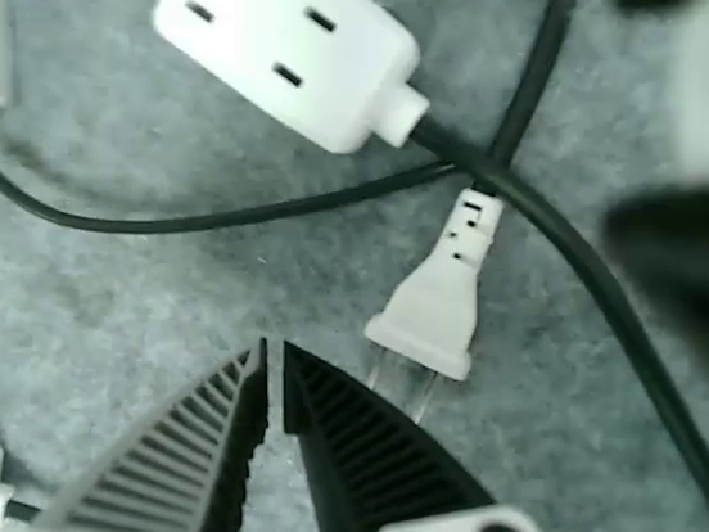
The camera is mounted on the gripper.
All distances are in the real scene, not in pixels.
Compute the norm of the vector from pixel (442, 388) to pixel (231, 258). Answer: 6.1 centimeters
What's the camera depth reading for pixel (231, 258)? Answer: 14.6 centimeters
Length of the straight line joining pixel (93, 316) and pixel (73, 419)? Answer: 3.1 centimeters
Pick the nearer of pixel (383, 410) and pixel (225, 328). Answer: pixel (383, 410)
